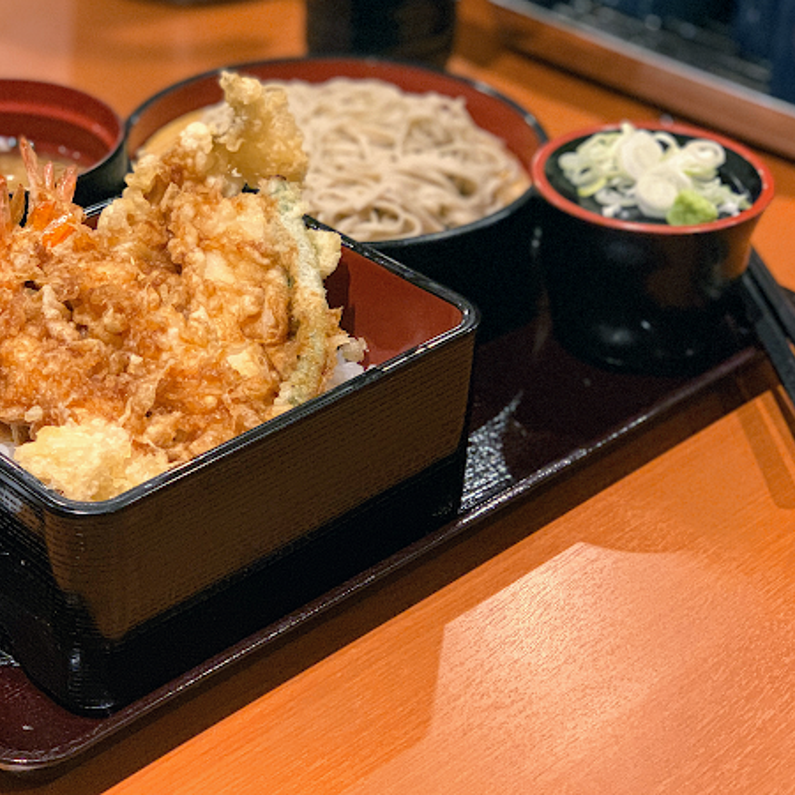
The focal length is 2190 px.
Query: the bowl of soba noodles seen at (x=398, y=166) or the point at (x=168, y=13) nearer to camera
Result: The bowl of soba noodles seen at (x=398, y=166).
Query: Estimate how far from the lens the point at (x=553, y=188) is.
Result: That's 77.4 cm.
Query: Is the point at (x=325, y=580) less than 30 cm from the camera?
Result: no
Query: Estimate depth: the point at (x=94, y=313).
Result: Looks like 65.4 cm.
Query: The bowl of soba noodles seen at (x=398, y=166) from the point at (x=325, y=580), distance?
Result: It's about 21.9 cm.
